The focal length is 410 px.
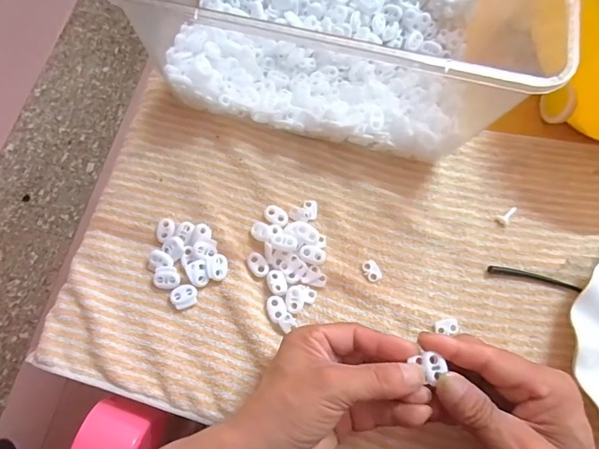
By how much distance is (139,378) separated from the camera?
30.6 cm

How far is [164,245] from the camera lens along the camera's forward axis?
33.9 cm

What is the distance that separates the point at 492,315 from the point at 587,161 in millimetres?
185

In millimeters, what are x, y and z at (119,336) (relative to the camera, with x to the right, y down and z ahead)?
(-146, 91, 314)

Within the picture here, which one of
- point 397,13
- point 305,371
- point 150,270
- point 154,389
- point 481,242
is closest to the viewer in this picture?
point 305,371

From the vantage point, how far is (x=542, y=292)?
14.34 inches

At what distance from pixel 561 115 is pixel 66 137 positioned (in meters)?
0.976

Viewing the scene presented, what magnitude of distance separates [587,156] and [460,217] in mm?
146

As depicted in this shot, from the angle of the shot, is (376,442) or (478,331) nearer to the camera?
(376,442)

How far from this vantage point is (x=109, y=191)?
35.9 centimetres

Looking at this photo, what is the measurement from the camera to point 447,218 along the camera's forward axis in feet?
1.246

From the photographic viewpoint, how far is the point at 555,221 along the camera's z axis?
39.1 cm

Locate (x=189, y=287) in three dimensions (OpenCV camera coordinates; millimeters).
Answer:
(-92, 53, 330)

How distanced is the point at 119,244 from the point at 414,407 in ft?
0.866

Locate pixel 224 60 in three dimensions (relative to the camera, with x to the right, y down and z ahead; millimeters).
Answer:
(-71, -154, 388)

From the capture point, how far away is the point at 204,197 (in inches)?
14.29

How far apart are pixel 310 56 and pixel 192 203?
0.190 metres

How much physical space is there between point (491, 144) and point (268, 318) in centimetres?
27.0

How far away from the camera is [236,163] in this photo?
38.2cm

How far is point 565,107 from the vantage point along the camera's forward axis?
40.6 centimetres

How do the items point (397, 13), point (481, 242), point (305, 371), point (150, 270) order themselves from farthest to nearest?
1. point (397, 13)
2. point (481, 242)
3. point (150, 270)
4. point (305, 371)

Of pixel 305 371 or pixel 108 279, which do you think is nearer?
pixel 305 371

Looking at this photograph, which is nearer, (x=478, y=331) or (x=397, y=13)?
(x=478, y=331)
